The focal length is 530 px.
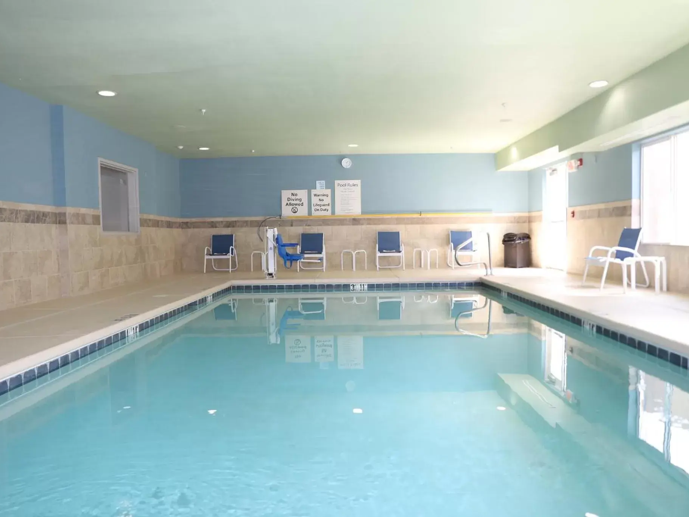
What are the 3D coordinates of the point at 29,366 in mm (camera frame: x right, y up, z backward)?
(-1885, -647, -3241)

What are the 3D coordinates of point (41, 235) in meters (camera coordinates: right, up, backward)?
(-3.34, 0.25, -5.96)

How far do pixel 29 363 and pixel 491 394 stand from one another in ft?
8.90

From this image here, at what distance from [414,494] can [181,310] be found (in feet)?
14.7

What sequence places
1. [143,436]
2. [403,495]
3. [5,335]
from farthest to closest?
[5,335] → [143,436] → [403,495]

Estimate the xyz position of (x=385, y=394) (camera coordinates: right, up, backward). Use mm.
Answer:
(228, -761, -2972)

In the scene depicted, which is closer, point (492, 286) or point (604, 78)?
point (604, 78)

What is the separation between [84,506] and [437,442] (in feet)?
4.46

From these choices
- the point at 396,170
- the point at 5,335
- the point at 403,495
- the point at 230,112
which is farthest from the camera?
the point at 396,170

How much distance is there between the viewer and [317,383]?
10.5ft

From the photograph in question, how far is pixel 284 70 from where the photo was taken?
16.3 ft

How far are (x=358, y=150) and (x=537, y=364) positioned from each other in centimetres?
689

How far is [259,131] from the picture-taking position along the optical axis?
779 cm

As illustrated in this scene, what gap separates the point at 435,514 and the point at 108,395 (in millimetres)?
2181

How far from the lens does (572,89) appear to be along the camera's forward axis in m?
5.68

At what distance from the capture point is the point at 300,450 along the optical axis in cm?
224

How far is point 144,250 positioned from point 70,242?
7.17 ft

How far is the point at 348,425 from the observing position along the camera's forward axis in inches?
98.6

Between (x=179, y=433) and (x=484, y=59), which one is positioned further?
(x=484, y=59)

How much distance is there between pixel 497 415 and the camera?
2.59 m

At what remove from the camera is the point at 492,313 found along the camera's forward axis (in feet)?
18.6

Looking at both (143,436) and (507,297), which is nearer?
(143,436)

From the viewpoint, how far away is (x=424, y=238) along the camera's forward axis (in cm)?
1017
